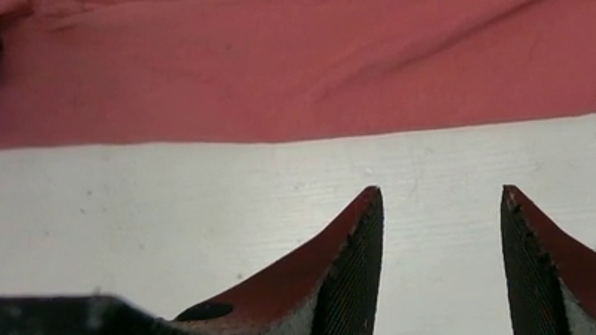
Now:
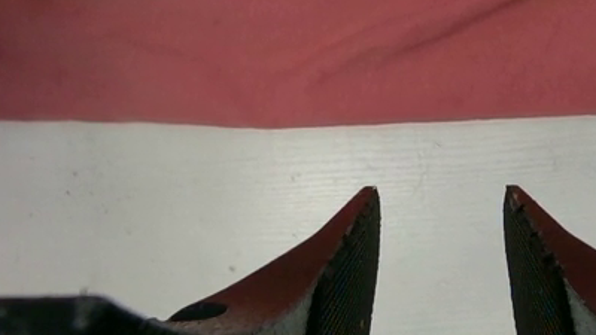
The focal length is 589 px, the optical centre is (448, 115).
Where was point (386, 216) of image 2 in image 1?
[387, 217]
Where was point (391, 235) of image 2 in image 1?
[393, 238]
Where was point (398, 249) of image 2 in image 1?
[400, 250]
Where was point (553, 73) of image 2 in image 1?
[536, 81]
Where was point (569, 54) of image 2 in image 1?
[550, 63]
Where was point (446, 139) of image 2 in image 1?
[441, 145]
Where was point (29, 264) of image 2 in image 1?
[47, 283]
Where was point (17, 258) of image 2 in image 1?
[36, 278]
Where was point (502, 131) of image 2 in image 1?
[492, 136]
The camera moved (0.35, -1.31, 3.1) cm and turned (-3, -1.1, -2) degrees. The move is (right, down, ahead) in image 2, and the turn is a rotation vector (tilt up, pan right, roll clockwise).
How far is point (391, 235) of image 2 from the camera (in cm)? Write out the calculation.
In image 1: (393, 238)
Lens distortion: small
With the camera's turn undone = (393, 238) rotated by (3, 1.1, 2) degrees = (401, 204)
Disparity in y = 204 − 235 = -31 px
Pixels from centre = 204 − 115 = 89 px
Depth = (focal length × move down − pixels from centre × move ahead) ÷ disparity = (589 × (-1.31) − 89 × 3.1) ÷ (-31) = (-771.59 − 275.9) ÷ (-31) = -1047.49 ÷ (-31) = 33.8 cm
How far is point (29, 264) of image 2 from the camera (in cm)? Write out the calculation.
In image 1: (47, 283)
Lens distortion: too large to triangulate
Depth ≈ 39.8 cm
